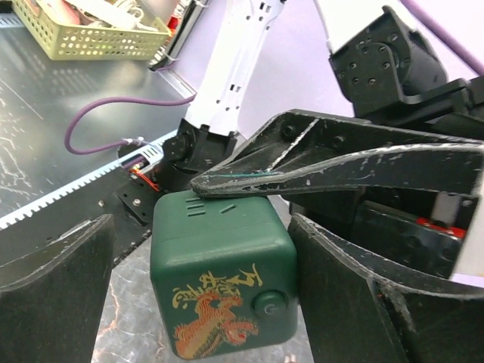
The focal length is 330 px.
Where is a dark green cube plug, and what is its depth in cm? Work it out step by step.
Position in the image: (223, 249)
Endpoints: (150, 276), (295, 272)
Span in the image = √((295 - 150)² + (276 - 272)²) = 145 px
Real span ≈ 5.5 cm
Distance = focal length · real span / span in the image = 330 · 5.5 / 145 = 12.5 cm
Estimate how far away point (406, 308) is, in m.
0.061
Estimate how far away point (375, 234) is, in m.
0.178
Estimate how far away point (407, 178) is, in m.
0.142
